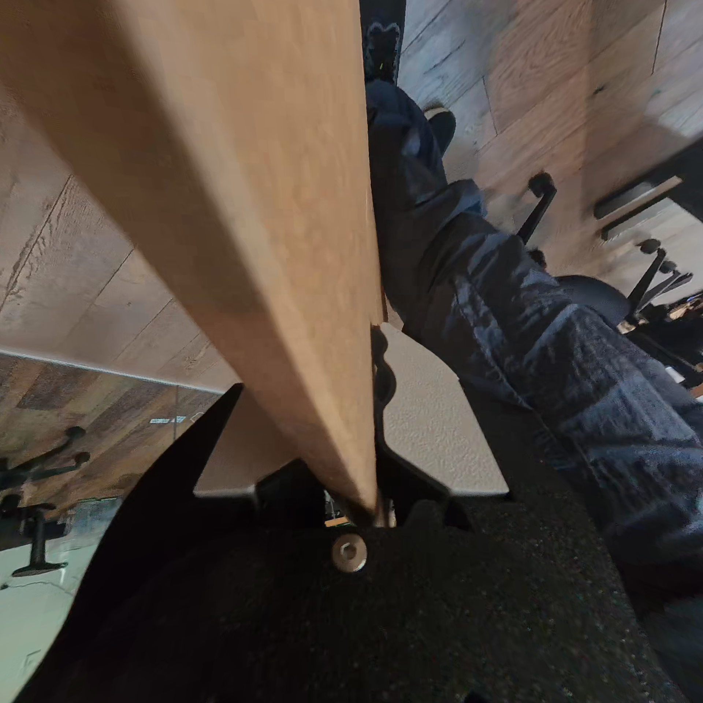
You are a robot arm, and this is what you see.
Q1. So how far away from us is pixel 685,342 in this picture in m? Tell me briefly.
A1. Roughly 1.33 m.

Q2. Please identify which of pixel 29,606 and pixel 668,246 is nearest the camera. Tell me briefly.
A2. The closer one is pixel 668,246.

Q3. is pixel 25,429 closer than 1.1 m to the camera
(Y/N)
A3. N

Q4. What is the Euclidean distance between pixel 668,246 and pixel 349,505 in m? Tell me briefly.
A4. I get 2.25 m.

